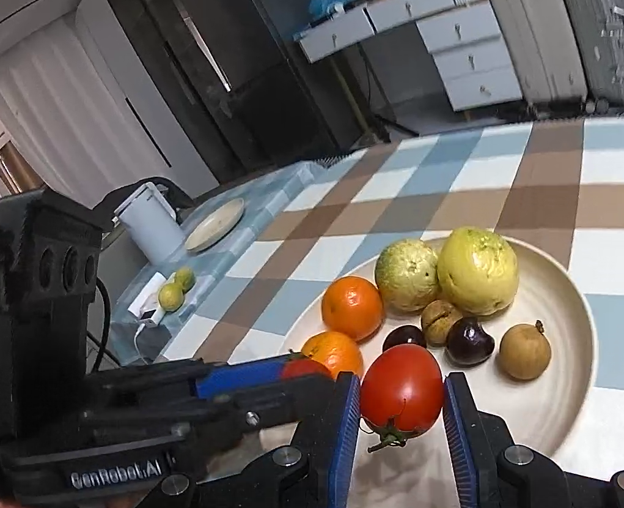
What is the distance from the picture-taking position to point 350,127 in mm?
2194

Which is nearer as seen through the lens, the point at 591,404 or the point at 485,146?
the point at 591,404

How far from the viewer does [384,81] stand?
2.120 metres

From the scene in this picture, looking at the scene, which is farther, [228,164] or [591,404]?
[228,164]

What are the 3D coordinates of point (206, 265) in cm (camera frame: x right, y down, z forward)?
(-25.3, 2.2, 87.0)

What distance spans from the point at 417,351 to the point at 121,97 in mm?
3627

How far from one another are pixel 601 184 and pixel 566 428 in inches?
8.87

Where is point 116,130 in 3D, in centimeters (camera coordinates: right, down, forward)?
(-180.8, -112.0, 292.2)

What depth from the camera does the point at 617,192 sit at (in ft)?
0.732

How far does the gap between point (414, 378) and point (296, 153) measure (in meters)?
2.419

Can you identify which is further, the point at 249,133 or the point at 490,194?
the point at 249,133

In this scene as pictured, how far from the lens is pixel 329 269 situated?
14.31 inches

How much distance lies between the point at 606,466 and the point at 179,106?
325.0cm

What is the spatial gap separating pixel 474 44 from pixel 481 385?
5.572ft

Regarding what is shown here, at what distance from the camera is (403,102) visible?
7.076ft

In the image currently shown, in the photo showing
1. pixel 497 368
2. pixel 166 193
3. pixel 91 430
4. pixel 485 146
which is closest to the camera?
pixel 91 430

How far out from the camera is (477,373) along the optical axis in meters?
0.183

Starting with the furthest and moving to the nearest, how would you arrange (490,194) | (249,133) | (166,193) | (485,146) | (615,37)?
(249,133) → (166,193) → (615,37) → (485,146) → (490,194)

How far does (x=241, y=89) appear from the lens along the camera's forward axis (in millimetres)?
2283

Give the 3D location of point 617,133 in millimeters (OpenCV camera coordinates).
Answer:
(304, -139, 279)

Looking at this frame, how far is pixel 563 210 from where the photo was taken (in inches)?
9.65

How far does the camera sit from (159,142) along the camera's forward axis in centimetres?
308.5

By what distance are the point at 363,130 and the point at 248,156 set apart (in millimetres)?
948
